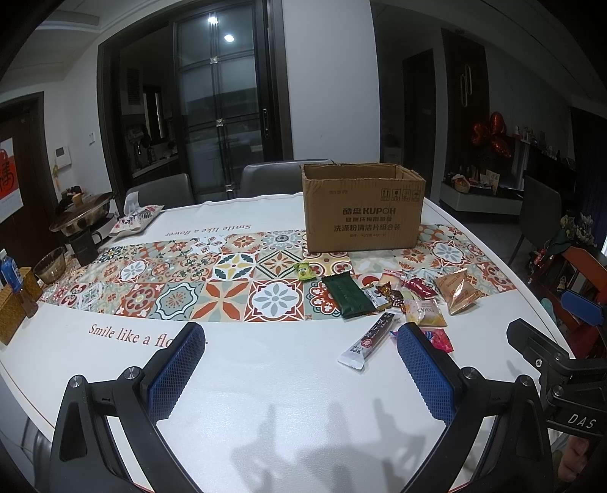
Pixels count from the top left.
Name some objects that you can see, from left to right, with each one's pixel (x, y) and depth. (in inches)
black chair: [175, 191]; 34.7 in
black chair: [284, 177]; 32.8 in
small green snack packet: [304, 272]; 15.6 in
cardboard box: [348, 207]; 15.9 in
small green snack packet: [351, 301]; 13.1 in
pink candy packet: [438, 338]; 9.8 in
brown snack bag: [458, 294]; 11.6 in
wicker basket: [462, 186]; 73.4 in
red balloon: [481, 134]; 67.3 in

